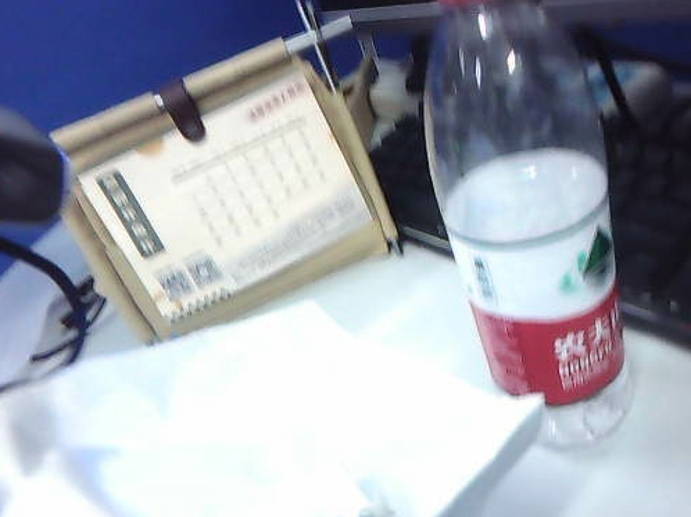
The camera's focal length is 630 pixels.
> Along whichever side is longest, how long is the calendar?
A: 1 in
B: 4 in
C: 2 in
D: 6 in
D: 6 in
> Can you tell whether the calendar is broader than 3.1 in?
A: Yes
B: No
A: Yes
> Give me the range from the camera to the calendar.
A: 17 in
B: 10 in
A: 17 in
